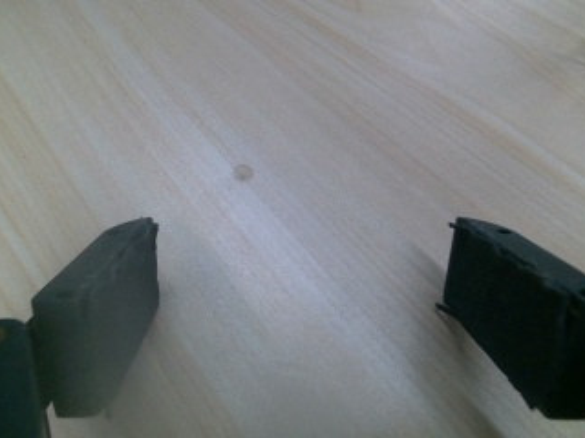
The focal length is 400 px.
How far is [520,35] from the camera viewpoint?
163 mm

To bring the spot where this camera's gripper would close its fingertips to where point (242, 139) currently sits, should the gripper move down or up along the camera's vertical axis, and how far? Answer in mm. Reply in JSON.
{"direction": "up", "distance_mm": 33}

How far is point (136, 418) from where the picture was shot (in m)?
0.09

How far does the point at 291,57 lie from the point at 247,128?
39mm

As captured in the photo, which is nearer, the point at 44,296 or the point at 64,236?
the point at 44,296

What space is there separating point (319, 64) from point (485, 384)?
11.7 cm

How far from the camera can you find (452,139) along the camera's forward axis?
0.14m

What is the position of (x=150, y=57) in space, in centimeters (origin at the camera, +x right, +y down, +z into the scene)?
(-5.5, -6.3, 15.0)

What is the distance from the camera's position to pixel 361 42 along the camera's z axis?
0.518ft

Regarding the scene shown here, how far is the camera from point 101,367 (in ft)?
0.21

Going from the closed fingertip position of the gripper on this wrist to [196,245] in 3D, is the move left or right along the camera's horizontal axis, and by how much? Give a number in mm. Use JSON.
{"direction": "left", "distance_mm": 29}

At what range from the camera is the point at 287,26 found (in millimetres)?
161

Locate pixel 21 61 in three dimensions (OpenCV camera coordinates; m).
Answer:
(-0.106, -0.062, 0.148)

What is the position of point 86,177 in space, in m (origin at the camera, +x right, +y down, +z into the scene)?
(-0.065, -0.013, 0.122)

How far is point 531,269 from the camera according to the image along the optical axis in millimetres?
68

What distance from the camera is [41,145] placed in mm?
128

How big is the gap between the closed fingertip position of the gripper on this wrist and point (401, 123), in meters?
0.06

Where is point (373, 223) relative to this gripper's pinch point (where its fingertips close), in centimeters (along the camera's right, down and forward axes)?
(2.2, -0.5, 0.5)

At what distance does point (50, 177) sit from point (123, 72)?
51 mm

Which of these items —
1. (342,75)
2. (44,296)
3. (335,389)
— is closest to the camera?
(44,296)

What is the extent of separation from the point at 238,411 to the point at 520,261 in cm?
6.7

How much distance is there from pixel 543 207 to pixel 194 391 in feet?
0.37

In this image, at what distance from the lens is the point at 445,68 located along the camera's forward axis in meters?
0.15

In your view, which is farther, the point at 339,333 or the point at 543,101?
the point at 543,101

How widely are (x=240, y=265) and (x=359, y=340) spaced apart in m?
0.04

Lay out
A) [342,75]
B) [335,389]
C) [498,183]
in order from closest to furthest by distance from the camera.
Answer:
[335,389]
[498,183]
[342,75]

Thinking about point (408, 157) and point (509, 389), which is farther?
point (408, 157)
